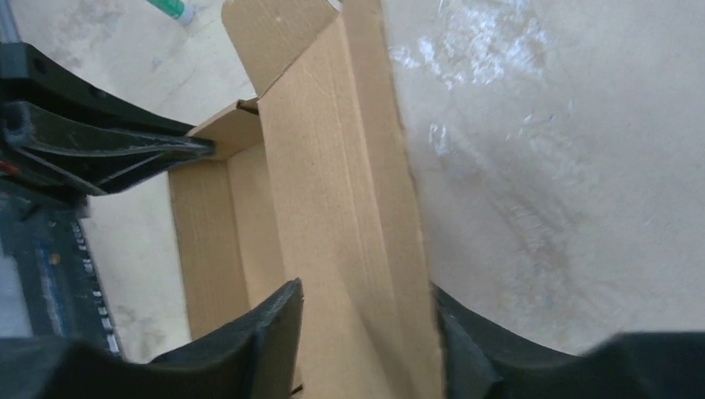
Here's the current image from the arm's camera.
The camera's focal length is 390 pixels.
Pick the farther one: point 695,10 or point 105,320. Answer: Point 105,320
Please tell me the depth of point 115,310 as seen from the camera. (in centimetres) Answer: 39.3 cm
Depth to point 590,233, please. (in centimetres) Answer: 22.2 cm
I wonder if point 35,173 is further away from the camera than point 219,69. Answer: No
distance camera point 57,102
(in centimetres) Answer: 21.0 cm
